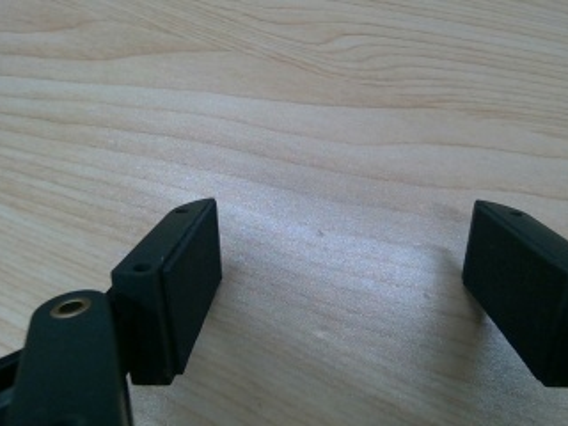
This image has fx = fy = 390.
In camera coordinates, the point at (213, 352) has a depth of 98 millimetres.
The estimated depth of the point at (142, 276) from the camera is 63 millimetres.
The image puts the point at (441, 352) at a depth of 94 millimetres.
Relative to the camera, the point at (334, 144) sits at a depth of 126 millimetres.
In camera coordinates, the point at (512, 263) has a depth of 72 millimetres.
When the point at (307, 38) and the point at (398, 362) are compared by distance to the camera, the closer is the point at (398, 362).
The distance separating the point at (441, 352) and the point at (512, 263) is roughly 34 millimetres.
